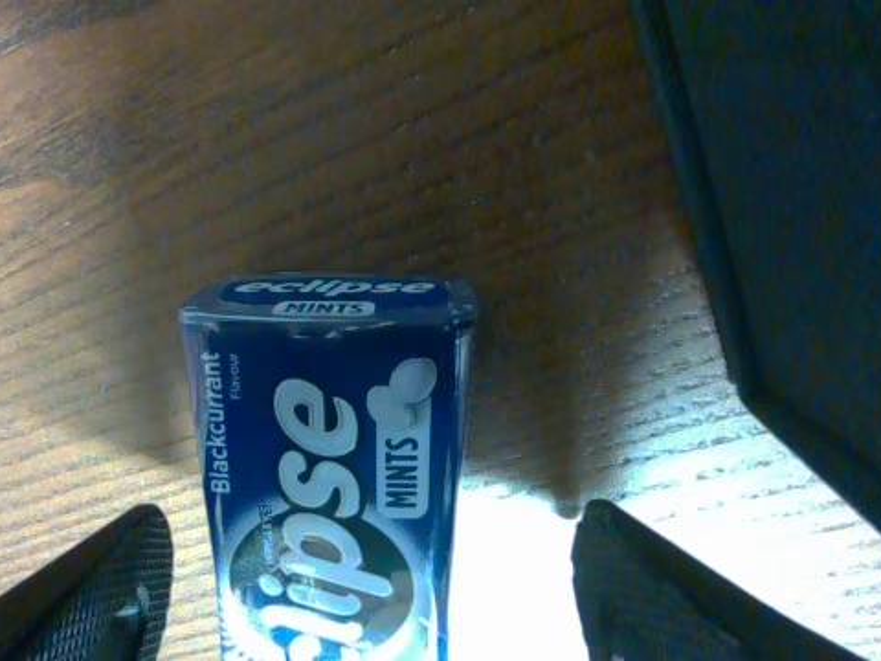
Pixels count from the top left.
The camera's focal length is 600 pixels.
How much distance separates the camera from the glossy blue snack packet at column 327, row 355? 7.4 centimetres
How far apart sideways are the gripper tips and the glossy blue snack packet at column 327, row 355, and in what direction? left 0.5 centimetres
